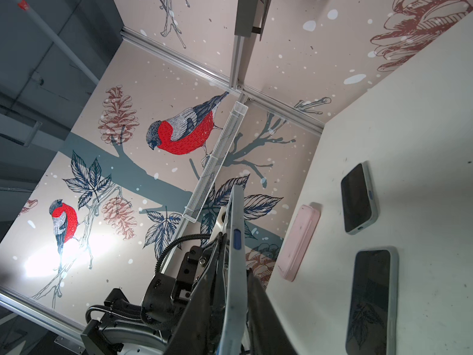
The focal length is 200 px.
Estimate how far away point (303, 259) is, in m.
0.553
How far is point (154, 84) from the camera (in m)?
0.878
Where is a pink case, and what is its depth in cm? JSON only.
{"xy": [292, 251], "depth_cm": 57.1}
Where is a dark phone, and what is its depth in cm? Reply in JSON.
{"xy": [367, 340], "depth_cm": 28.2}
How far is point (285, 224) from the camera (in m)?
0.823
